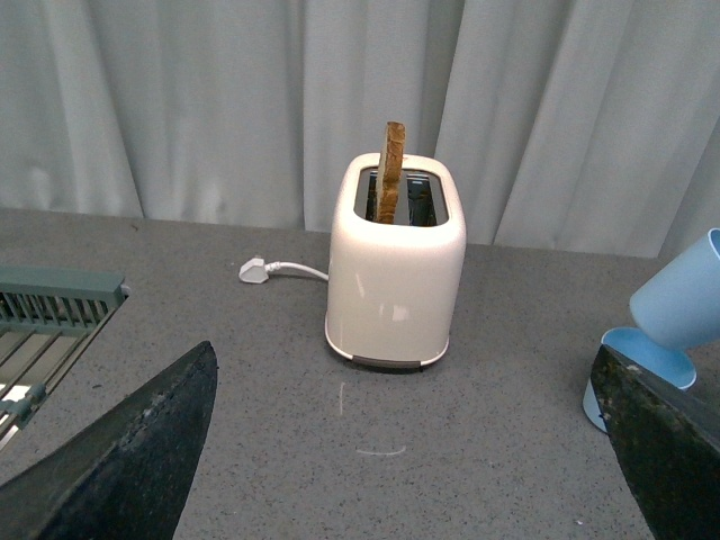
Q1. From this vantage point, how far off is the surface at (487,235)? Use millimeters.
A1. 719 millimeters.

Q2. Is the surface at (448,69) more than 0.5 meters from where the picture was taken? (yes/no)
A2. Yes.

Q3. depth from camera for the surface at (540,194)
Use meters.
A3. 0.660 meters.

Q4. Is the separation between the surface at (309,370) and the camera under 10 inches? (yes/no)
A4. No.

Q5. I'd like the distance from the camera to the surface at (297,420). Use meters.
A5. 0.421 meters.

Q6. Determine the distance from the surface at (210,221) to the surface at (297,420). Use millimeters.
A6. 437 millimeters.

